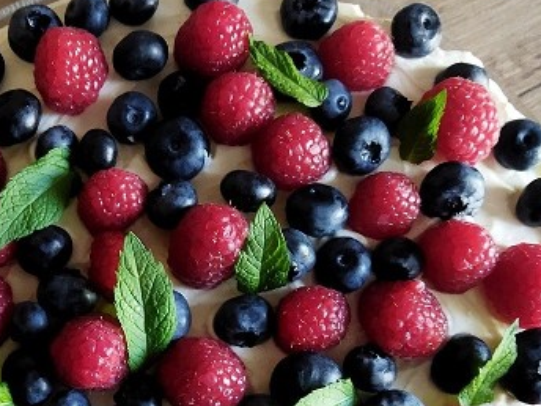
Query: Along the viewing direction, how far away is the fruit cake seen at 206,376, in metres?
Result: 0.403 metres
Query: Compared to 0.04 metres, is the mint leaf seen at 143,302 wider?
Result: No
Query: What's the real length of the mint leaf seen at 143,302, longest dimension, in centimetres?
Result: 3.7 centimetres
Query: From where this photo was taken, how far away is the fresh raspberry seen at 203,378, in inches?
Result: 15.8 inches
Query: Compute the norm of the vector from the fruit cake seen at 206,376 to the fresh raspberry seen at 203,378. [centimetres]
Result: 0.1 centimetres
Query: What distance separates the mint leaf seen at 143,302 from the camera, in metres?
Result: 0.402 metres
